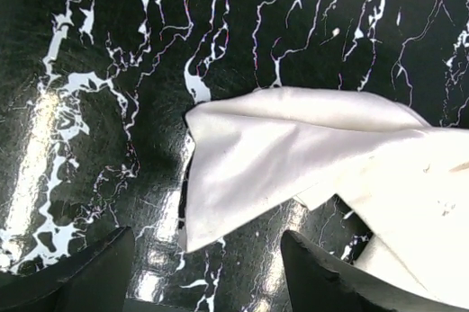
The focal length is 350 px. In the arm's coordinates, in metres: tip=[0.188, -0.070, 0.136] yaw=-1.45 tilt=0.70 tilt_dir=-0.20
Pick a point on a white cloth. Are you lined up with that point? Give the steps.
White cloth: pixel (421, 182)
Going straight down, the gripper lands at: (167, 184)
Error right in the image: about 0.193 m
Error up in the image: about 0.004 m
Image right, in the arm's axes = (cos(yaw), sin(yaw)) = (cos(-1.45), sin(-1.45)) = (0.121, -0.993)
Image up, in the arm's axes = (-sin(yaw), cos(yaw)) = (0.993, 0.121)
Move = error right * image right + error up * image up = 0.193 * (0.121, -0.993) + 0.004 * (0.993, 0.121) = (0.027, -0.191) m
New position = tip + move = (0.188, -0.070) + (0.027, -0.191) = (0.215, -0.261) m
Length of the move = sqrt(0.027^2 + (-0.191)^2) = 0.193 m
Lined up (within 0.02 m)? 0.193 >= 0.02, so no
